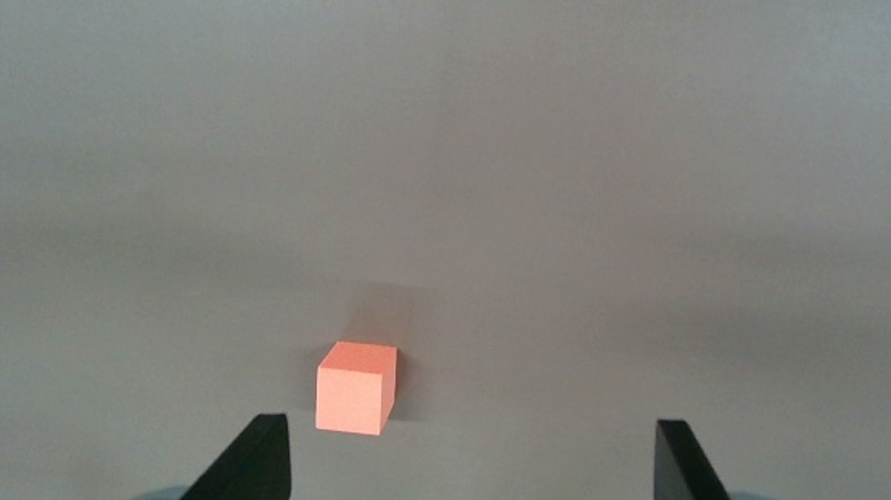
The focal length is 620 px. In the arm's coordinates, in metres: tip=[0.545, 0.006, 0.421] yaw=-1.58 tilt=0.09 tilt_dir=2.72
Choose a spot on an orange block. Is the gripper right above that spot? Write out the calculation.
Orange block: pixel (356, 386)
Spot straight below the gripper: (518, 177)
Offset right in the image ≈ -0.150 m
Offset up in the image ≈ -0.182 m
Image right, in the arm's axes = (cos(yaw), sin(yaw)) = (cos(-1.58), sin(-1.58)) = (-0.009, -1.000)
Image up, in the arm's axes = (-sin(yaw), cos(yaw)) = (1.000, -0.009)
Move = offset right × image right + offset up × image up = -0.150 × (-0.009, -1.000) + (-0.182) × (1.000, -0.009) = (-0.181, 0.152) m
New position = tip + move = (0.545, 0.006) + (-0.181, 0.152) = (0.364, 0.158) m
Length of the move = √((-0.181)² + 0.152²) = 0.236 m
Lined up (within 0.02 m)? 0.236 ≥ 0.02, so no
